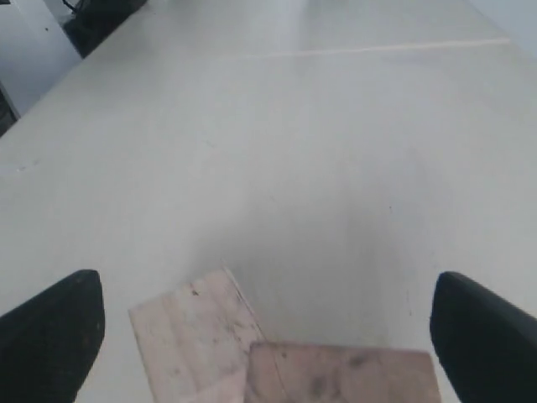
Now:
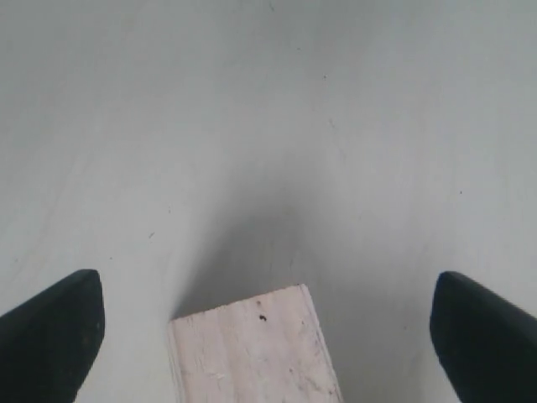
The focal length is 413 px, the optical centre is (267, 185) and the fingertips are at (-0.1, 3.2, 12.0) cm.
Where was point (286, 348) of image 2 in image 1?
[214, 307]
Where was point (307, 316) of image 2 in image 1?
[230, 284]
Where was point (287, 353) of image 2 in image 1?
[215, 310]
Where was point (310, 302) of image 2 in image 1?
[232, 276]
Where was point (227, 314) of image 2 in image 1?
[168, 297]
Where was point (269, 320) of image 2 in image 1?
[201, 294]
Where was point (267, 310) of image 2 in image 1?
[198, 288]
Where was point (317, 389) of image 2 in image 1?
[241, 327]
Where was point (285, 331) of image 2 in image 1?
[213, 297]
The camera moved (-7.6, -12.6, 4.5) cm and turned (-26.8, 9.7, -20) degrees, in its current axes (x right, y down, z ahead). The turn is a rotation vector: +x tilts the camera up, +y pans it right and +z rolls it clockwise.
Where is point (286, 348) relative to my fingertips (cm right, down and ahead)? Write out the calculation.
Same point in image 1: (214, 307)
Lens distortion: small
With the camera's turn undone = (214, 307) rotated by (26.8, -9.7, 20) degrees = (136, 75)
Disparity in y = 75 − 348 = -273 px
Pixels from centre = 75 − 185 = -110 px
Depth = (focal length × move down − pixels from centre × move ahead) ÷ disparity = (413 × (-12.6) − (-110) × 4.5) ÷ (-273) = (-5203.8 − (-495)) ÷ (-273) = -4708.8 ÷ (-273) = 17.2 cm
Right of the camera = (x − centre x) × depth ÷ focal length = (286 − 267) × 17.2 ÷ 413 = 0.8 cm
Down from the camera = (y − centre y) × depth ÷ focal length = (348 − 185) × 17.2 ÷ 413 = 6.8 cm
Offset = (right, down, depth) − fingertips = (0.8, 6.8, 17.2) − (-0.1, 3.2, 12.0) = (0.9, 3.6, 5.2) cm
Between the fingers? no
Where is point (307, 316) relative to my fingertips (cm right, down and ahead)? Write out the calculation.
Same point in image 1: (230, 284)
Lens distortion: small
With the camera's turn undone = (230, 284) rotated by (26.8, -9.7, 20) degrees = (159, 58)
Disparity in y = 58 − 316 = -258 px
Pixels from centre = 58 − 185 = -127 px
Depth = (focal length × move down − pixels from centre × move ahead) ÷ disparity = (413 × (-12.6) − (-127) × 4.5) ÷ (-258) = (-5203.8 − (-571.5)) ÷ (-258) = -4632.3 ÷ (-258) = 18.0 cm
Right of the camera = (x − centre x) × depth ÷ focal length = (307 − 267) × 18.0 ÷ 413 = 1.7 cm
Down from the camera = (y − centre y) × depth ÷ focal length = (316 − 185) × 18.0 ÷ 413 = 5.7 cm
Offset = (right, down, depth) − fingertips = (1.7, 5.7, 18.0) − (-0.1, 3.2, 12.0) = (1.8, 2.5, 6.0) cm
Between the fingers? no
